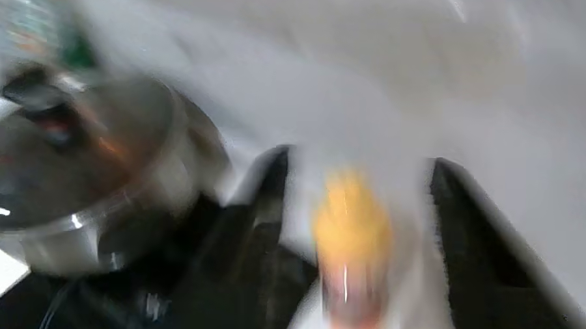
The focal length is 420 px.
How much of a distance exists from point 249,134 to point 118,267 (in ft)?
0.689

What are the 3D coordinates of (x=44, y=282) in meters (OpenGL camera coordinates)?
(-0.291, -0.139, -0.508)

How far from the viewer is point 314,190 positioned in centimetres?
49.3

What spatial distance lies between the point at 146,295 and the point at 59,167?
0.169 meters

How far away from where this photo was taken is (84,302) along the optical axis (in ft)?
1.589

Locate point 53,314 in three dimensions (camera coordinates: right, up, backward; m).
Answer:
(-0.266, -0.167, -0.478)

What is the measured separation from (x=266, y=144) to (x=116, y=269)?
21.6 cm

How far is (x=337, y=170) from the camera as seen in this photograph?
45.2cm

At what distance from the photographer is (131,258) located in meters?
0.467

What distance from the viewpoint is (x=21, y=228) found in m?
0.424

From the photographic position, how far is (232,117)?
531 mm

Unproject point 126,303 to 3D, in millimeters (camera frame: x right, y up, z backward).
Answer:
(-185, -157, -478)

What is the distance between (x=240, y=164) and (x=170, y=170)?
115mm

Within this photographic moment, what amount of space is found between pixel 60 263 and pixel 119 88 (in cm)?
24.7

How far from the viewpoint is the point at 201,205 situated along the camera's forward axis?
0.568 meters

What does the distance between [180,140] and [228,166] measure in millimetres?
109

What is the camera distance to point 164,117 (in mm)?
532

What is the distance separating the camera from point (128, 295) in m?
0.484
